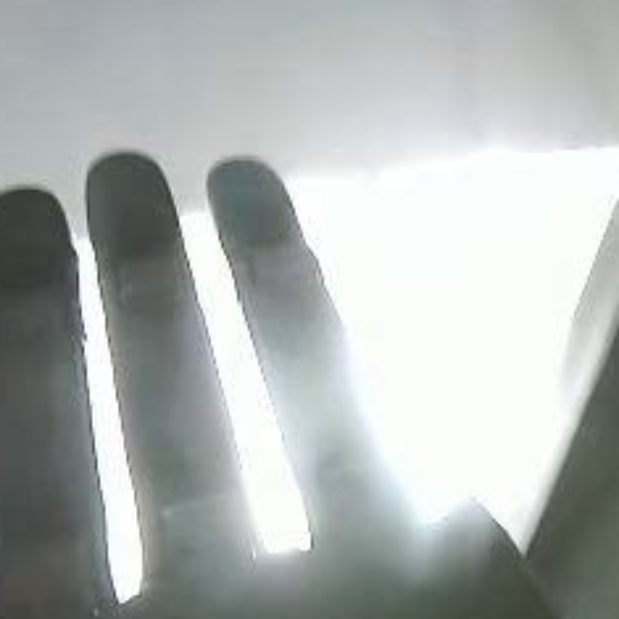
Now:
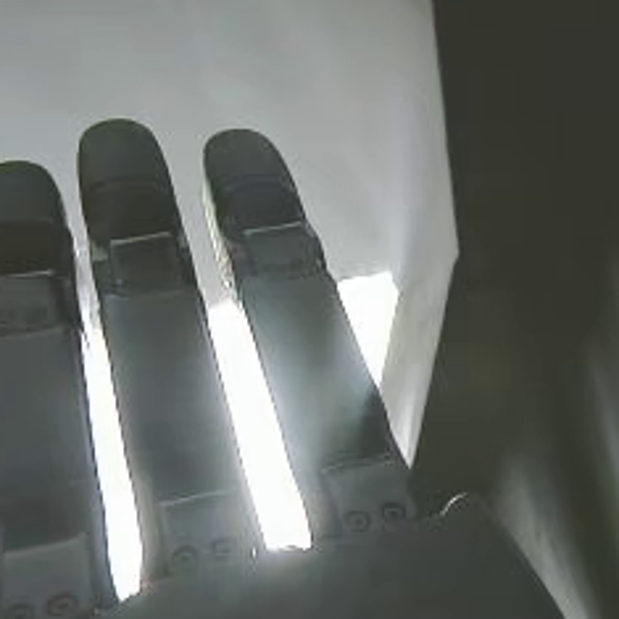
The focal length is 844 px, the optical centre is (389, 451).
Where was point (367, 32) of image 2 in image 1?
out of view
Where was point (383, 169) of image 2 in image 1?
out of view
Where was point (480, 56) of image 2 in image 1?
out of view
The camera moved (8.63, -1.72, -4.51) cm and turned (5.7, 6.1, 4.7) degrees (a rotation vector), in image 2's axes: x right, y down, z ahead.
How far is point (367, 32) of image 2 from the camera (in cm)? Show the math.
Same point in image 1: out of view, so can't triangulate
Depth ≈ 60.9 cm
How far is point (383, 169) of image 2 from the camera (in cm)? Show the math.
Same point in image 1: out of view, so can't triangulate
Depth ≈ 66.2 cm
